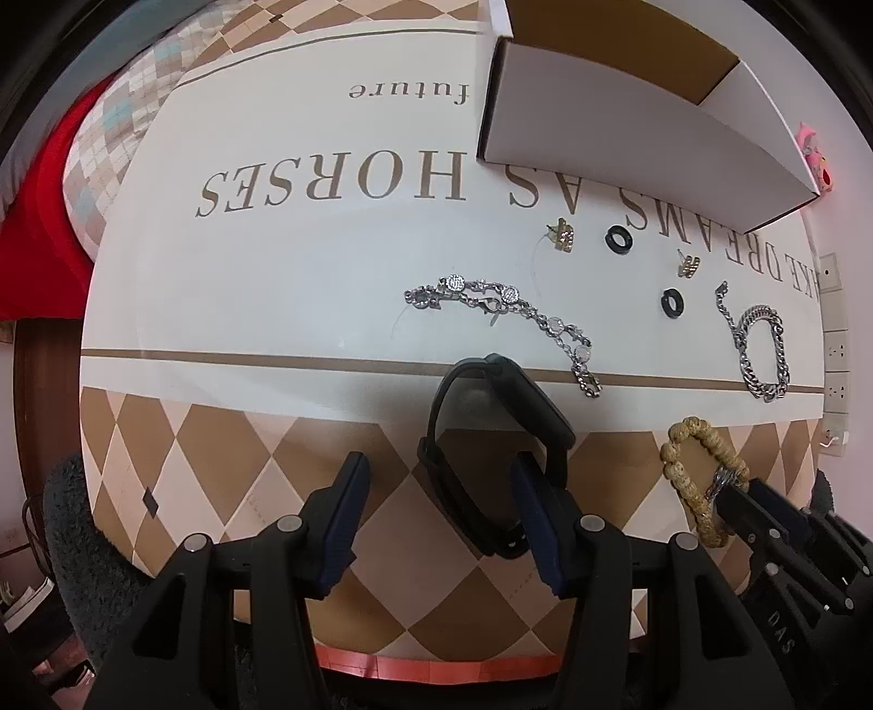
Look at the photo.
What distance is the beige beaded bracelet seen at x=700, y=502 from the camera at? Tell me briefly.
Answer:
Roughly 12.7 centimeters from the viewpoint.
